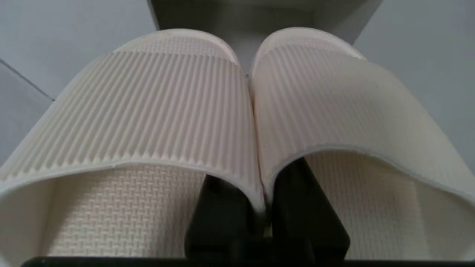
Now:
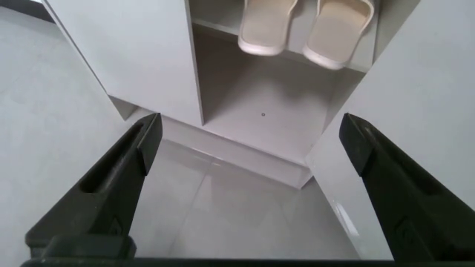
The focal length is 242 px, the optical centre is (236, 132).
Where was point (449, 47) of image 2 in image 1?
out of view
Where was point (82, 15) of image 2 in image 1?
out of view
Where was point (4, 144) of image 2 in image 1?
out of view
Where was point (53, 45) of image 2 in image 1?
out of view
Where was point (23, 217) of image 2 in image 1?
out of view
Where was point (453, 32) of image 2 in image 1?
out of view
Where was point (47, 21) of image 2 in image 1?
out of view
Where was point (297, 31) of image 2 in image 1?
out of view
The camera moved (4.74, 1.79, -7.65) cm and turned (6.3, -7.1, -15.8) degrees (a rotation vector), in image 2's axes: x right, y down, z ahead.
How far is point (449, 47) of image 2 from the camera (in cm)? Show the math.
Same point in image 1: out of view, so can't triangulate
Estimated depth: about 21.8 cm
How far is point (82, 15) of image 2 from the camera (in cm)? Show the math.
Same point in image 1: out of view, so can't triangulate
Estimated depth: about 40.2 cm
